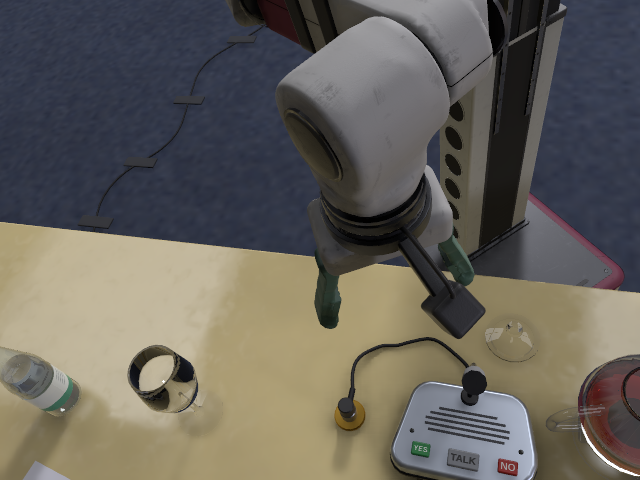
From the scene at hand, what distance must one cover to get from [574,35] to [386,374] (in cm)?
200.2

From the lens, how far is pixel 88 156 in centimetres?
232.9

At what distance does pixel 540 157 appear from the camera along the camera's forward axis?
1.894 meters

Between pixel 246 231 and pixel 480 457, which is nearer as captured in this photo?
pixel 480 457

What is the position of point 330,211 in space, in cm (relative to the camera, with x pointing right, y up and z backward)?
(0.6, 1.7, -32.5)

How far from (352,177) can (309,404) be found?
1.839 ft

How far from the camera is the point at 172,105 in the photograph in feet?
7.956

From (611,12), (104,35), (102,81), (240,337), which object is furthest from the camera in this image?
(104,35)

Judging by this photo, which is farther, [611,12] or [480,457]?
[611,12]

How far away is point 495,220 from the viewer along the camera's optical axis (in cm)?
137.3

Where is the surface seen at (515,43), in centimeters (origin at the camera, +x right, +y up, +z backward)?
(33.9, 34.1, -95.4)

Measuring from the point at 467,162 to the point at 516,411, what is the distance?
1.967 ft

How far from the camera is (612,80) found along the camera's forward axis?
2040 millimetres

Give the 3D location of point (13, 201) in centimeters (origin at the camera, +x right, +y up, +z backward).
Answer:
(-125.3, 15.7, -225.1)

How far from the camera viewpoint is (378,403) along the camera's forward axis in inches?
29.19

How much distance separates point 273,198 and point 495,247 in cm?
86.1

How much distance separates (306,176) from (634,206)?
42.85 inches

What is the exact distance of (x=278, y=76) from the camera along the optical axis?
94.81 inches

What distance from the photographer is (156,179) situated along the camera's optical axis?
217.4 cm

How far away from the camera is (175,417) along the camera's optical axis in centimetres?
78.2

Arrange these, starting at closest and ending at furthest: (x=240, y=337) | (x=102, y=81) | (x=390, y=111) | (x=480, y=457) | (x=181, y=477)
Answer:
(x=390, y=111) < (x=480, y=457) < (x=181, y=477) < (x=240, y=337) < (x=102, y=81)

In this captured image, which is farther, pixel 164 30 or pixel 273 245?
pixel 164 30

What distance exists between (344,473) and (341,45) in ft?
1.929
